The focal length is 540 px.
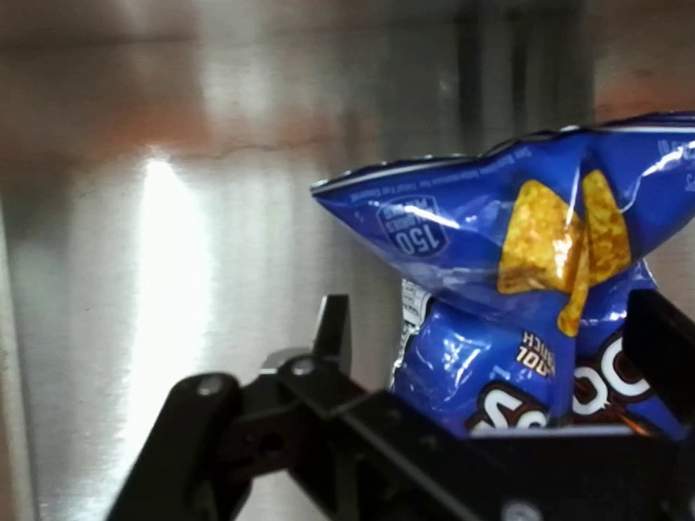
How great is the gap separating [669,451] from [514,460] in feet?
0.083

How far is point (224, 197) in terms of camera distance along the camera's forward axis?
0.210 meters

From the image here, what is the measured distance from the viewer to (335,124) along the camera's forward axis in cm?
20.4

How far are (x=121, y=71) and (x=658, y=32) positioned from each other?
0.653 feet

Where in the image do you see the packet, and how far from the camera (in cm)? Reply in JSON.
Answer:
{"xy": [479, 332], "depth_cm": 17.8}

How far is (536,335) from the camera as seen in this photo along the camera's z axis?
0.164m

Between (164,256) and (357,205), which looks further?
(164,256)

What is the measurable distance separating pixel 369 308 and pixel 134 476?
0.416ft

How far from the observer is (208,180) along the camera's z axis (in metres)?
0.210

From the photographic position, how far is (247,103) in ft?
0.677

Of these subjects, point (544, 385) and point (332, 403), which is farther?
point (544, 385)

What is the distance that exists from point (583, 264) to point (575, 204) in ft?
0.055

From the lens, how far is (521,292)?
151 millimetres

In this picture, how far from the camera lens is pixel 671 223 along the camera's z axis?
15.3 cm

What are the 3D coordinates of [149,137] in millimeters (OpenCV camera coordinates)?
(-75, -47, 210)

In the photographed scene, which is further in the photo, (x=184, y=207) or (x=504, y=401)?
(x=184, y=207)

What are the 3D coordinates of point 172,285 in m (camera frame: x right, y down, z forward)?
(-0.067, 0.010, 0.213)

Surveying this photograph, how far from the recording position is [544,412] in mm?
164
